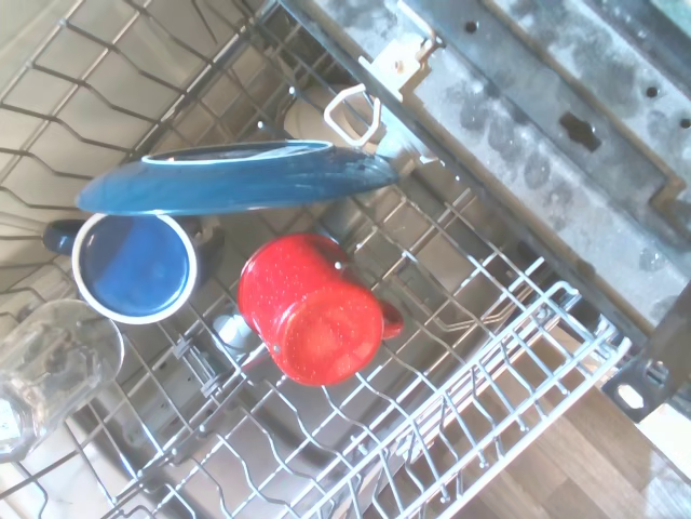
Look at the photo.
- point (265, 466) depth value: 43 centimetres
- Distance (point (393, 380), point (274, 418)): 8 centimetres
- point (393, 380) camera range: 41 centimetres
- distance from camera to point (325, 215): 40 centimetres
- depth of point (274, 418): 42 centimetres
